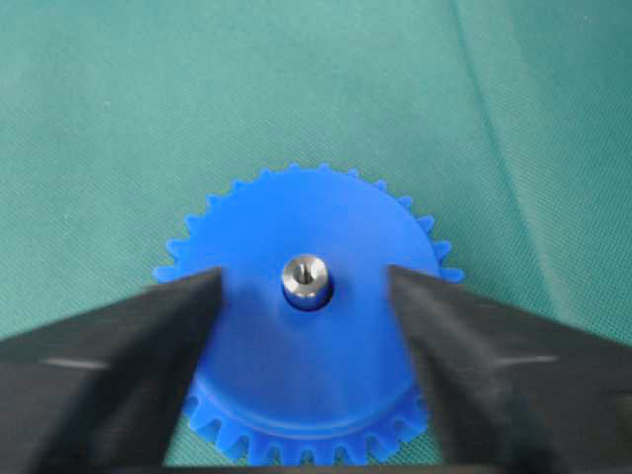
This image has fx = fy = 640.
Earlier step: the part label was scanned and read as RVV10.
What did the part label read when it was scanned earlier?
It read RVV10.
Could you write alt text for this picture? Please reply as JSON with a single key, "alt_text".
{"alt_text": "A blue plastic gear with a metal shaft at its center, on a green fabric surface, with two blurry dark gripper fingers in the foreground."}
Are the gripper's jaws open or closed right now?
They're open.
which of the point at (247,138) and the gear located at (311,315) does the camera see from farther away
the point at (247,138)
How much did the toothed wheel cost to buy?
The photo doesn't show its price, so I can't tell.
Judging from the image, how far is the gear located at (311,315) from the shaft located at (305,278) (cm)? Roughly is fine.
about 1 cm
